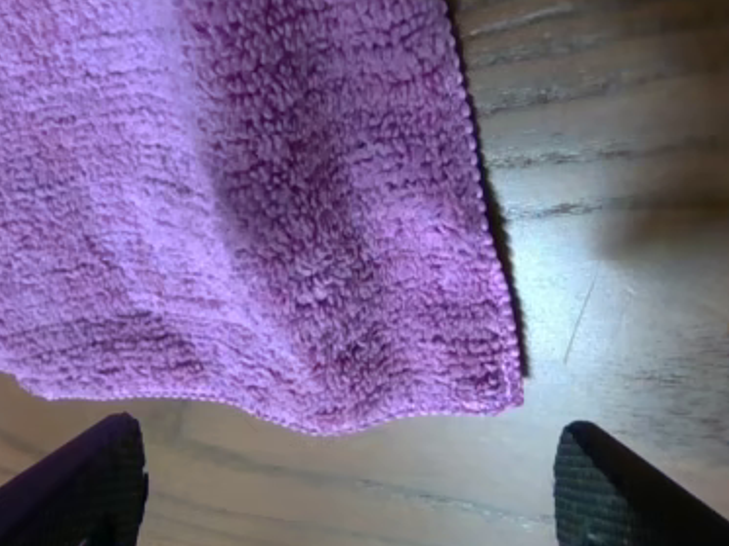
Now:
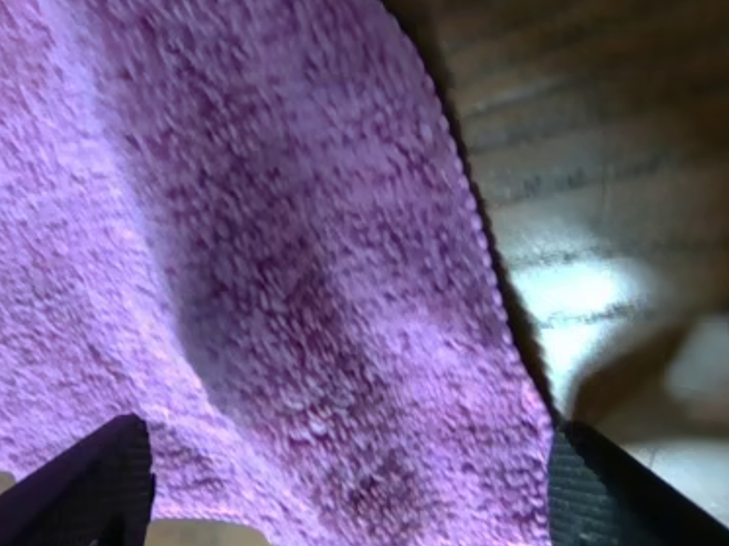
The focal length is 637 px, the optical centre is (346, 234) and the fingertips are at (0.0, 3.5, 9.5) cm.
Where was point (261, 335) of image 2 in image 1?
[286, 207]
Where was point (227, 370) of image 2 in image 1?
[254, 237]
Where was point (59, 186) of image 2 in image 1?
[71, 82]
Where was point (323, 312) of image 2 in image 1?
[334, 195]
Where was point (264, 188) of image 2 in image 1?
[303, 81]
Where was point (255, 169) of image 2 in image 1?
[298, 64]
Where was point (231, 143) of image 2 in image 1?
[284, 39]
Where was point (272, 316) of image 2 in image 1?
[296, 192]
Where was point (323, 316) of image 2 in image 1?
[334, 198]
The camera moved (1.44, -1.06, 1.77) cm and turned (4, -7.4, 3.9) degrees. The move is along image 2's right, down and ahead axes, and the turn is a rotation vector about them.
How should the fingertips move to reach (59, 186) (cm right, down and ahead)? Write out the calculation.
Match in image 1: (71, 82)
Lens distortion: small
Without the rotation = (71, 82) rotated by (-4, 7.4, -3.9) degrees = (159, 149)
Parallax in x = 159 - 59 = 100 px
Pixels from centre = 159 - 346 = -187 px
Depth = (focal length * move right - pixels from centre * move ahead) / parallax = (637 * 1.44 - (-187) * 1.77) / 100 = (917.28 - (-330.99)) / 100 = 1248.27 / 100 = 12.5 cm
Right of the camera = (x - centre x) * depth / focal length = (59 - 346) * 12.5 / 637 = -5.6 cm
Down from the camera = (y - centre y) * depth / focal length = (186 - 234) * 12.5 / 637 = -0.9 cm
From the fingertips = (right, down, depth) - fingertips = (-5.6, -0.9, 12.5) - (0.0, 3.5, 9.5) = (-5.6, -4.4, 3.0) cm
Is that point where the fingertips would close? no
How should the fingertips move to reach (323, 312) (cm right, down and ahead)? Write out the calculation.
Match in image 1: (334, 195)
Lens distortion: small
Without the rotation = (334, 195) rotated by (-4, 7.4, -3.9) degrees = (415, 238)
Parallax in x = 415 - 323 = 92 px
Pixels from centre = 415 - 346 = 69 px
Depth = (focal length * move right - pixels from centre * move ahead) / parallax = (637 * 1.44 - 69 * 1.77) / 92 = (917.28 - 122.13) / 92 = 795.15 / 92 = 8.6 cm
Right of the camera = (x - centre x) * depth / focal length = (323 - 346) * 8.6 / 637 = -0.3 cm
Down from the camera = (y - centre y) * depth / focal length = (312 - 234) * 8.6 / 637 = 1.1 cm
From the fingertips = (right, down, depth) - fingertips = (-0.3, 1.1, 8.6) - (0.0, 3.5, 9.5) = (-0.3, -2.4, -0.9) cm
Is that point where the fingertips would close? no
